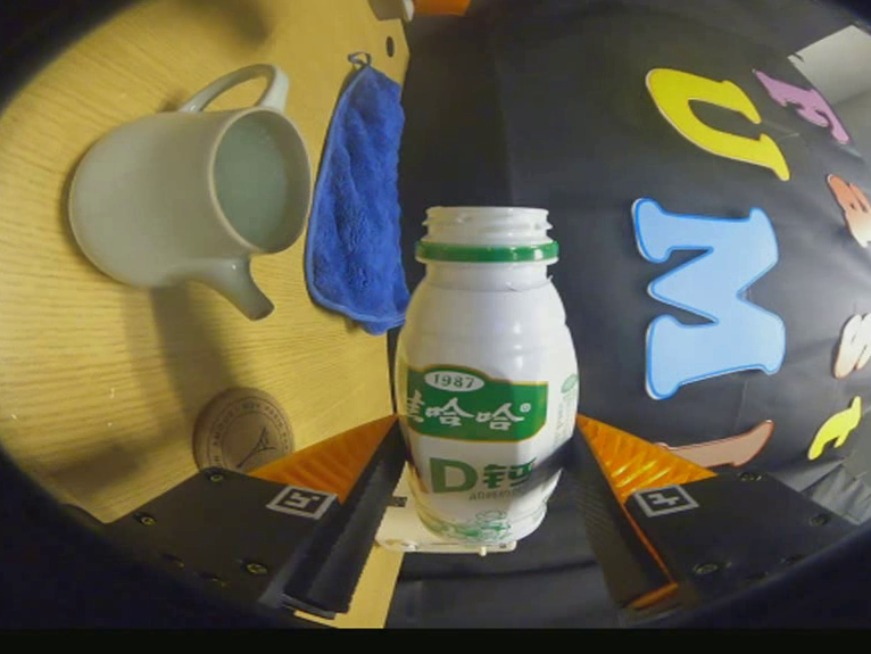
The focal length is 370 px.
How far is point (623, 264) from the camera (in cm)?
49.0
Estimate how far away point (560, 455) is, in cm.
12.0
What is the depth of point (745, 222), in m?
0.467
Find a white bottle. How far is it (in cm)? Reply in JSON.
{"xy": [486, 379], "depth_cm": 9.8}
